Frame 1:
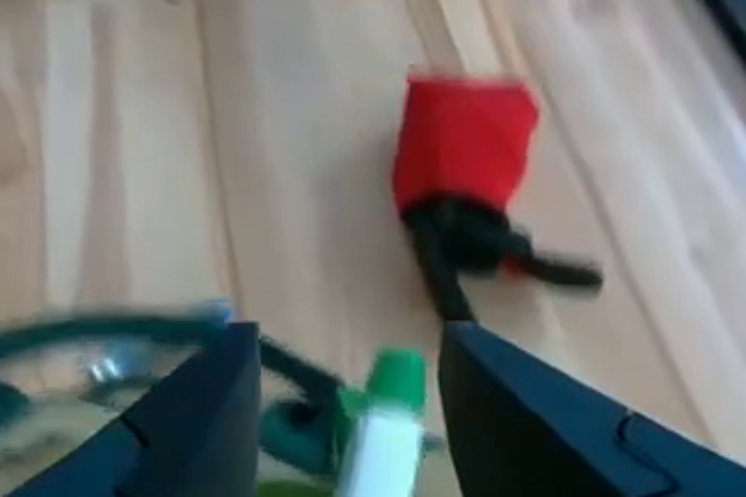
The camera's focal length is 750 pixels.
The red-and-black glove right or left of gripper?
Right.
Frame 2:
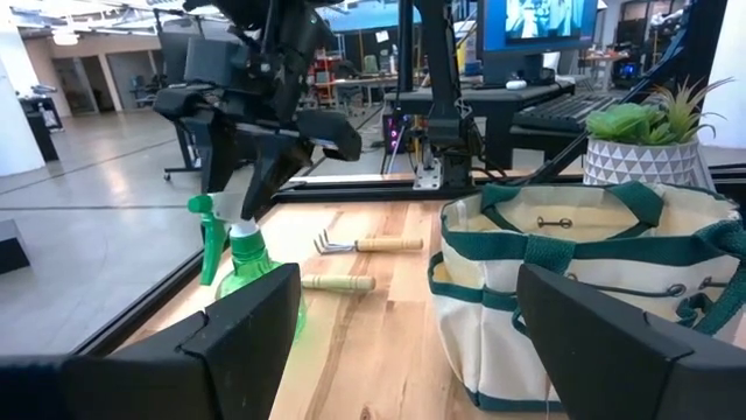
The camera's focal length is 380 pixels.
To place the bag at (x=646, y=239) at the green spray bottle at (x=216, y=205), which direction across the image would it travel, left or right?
Left.
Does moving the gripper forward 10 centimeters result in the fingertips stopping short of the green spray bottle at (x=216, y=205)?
Yes.
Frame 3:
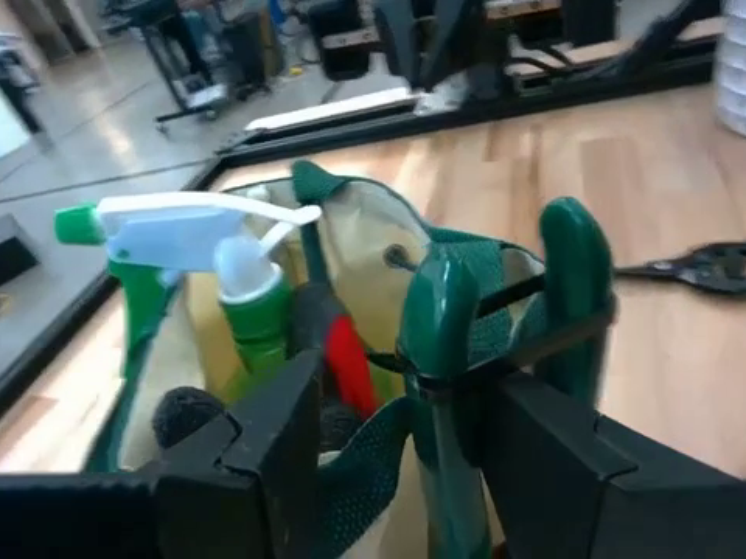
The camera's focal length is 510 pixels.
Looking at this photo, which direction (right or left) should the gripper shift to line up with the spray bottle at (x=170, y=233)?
Left.
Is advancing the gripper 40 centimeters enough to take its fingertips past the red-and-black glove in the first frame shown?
Yes.
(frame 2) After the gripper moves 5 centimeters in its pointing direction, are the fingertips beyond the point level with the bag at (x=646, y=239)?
No.
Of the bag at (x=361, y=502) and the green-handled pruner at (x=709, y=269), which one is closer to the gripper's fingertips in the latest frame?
The bag.
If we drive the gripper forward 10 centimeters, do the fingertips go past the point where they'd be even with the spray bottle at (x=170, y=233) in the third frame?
Yes.
